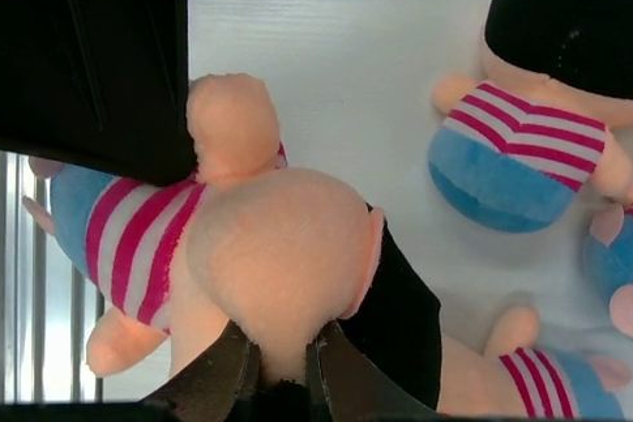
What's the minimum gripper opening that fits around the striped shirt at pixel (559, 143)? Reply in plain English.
About 3.2 cm.

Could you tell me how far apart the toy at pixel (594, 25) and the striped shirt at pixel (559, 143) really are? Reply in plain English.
Around 5.9 cm.

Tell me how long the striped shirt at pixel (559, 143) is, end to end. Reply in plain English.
About 8.2 cm.

